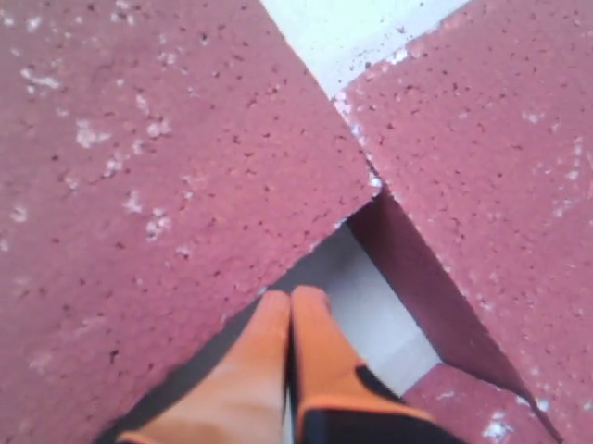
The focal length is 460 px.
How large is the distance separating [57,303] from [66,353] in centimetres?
1.2

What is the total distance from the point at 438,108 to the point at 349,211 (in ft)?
0.15

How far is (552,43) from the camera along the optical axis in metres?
0.16

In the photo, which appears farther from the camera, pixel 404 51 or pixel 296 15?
pixel 296 15

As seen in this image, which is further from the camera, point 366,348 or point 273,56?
point 366,348

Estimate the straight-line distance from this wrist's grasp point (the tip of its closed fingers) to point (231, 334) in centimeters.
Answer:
6.0

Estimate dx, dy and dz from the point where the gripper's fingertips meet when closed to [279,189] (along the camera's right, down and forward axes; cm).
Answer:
(-0.4, -3.6, 0.7)

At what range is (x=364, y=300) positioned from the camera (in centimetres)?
18.6

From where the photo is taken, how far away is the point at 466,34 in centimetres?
15.5

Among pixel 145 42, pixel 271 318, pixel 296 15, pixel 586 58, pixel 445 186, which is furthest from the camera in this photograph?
pixel 296 15

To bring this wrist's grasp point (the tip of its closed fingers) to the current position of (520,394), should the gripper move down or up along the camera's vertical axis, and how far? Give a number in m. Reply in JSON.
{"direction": "down", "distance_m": 0.029}

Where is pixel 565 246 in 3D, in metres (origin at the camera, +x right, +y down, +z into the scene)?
(0.090, 0.014, 0.154)

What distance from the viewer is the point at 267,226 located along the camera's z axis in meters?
0.13

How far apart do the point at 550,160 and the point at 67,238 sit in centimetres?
15.1

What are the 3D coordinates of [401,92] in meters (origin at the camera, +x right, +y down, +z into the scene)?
(0.034, -0.035, 0.146)

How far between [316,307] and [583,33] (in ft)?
0.48

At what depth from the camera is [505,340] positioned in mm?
144

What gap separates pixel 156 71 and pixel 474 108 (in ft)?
0.33

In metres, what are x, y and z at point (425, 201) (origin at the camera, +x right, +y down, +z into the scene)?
(0.041, -0.001, 0.143)

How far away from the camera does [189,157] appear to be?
0.12 metres

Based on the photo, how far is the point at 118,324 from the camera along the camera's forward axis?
4.47 inches

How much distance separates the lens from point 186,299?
119 mm

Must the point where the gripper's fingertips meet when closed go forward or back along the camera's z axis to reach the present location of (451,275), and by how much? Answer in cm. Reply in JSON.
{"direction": "forward", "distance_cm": 2.2}

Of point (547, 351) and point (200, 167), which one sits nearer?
point (200, 167)

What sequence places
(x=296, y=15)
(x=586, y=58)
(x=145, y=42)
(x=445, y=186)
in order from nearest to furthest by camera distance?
(x=145, y=42) < (x=445, y=186) < (x=586, y=58) < (x=296, y=15)

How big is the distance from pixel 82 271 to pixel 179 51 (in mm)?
61

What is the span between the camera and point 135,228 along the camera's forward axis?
116mm
